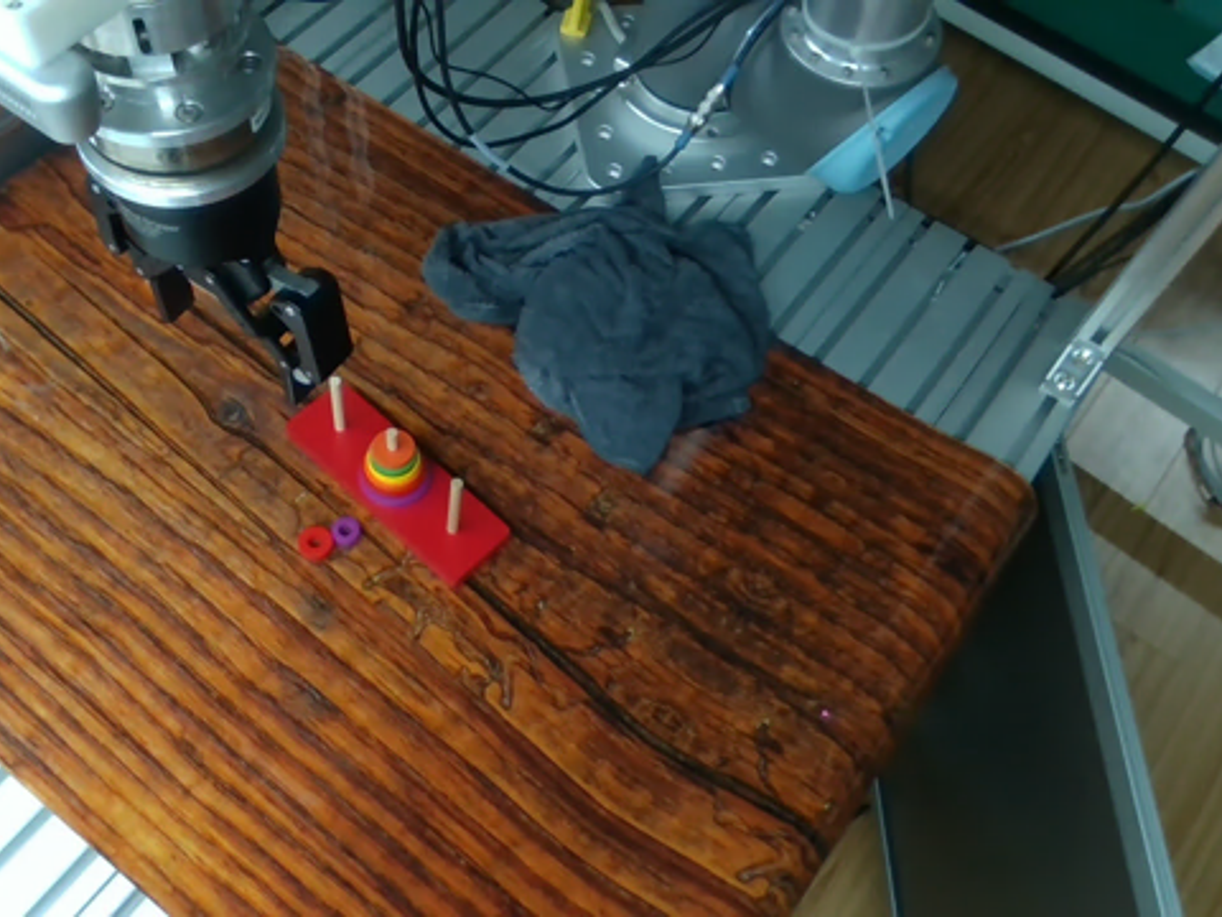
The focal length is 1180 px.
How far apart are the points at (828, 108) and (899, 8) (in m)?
0.09
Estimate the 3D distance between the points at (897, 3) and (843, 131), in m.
0.11
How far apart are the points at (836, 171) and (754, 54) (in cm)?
10.9
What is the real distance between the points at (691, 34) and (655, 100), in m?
0.08
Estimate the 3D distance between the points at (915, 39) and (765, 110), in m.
0.13
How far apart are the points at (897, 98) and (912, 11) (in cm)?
7.4
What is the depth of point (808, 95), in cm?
85.7
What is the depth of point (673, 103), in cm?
99.1
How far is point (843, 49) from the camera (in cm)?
81.5
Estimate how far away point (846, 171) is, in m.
0.88
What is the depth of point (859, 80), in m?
0.82
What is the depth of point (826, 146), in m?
0.88
